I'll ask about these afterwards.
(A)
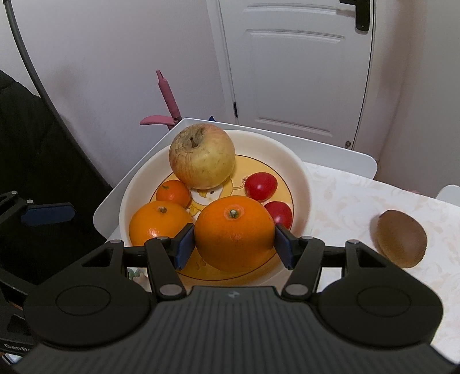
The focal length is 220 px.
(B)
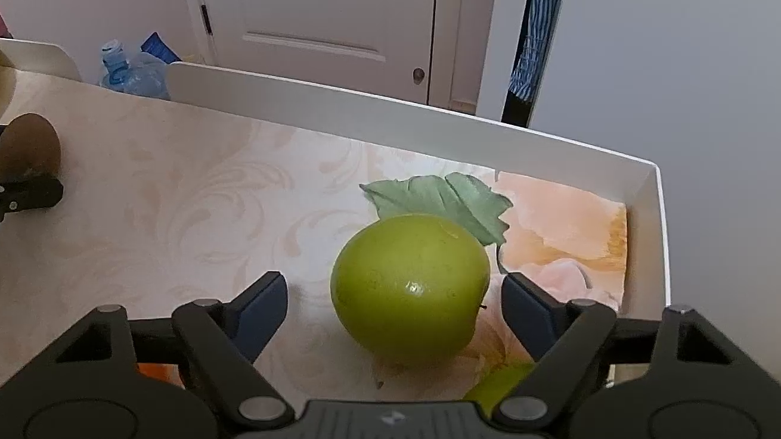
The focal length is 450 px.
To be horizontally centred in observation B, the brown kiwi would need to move right.
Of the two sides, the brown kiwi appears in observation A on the right.
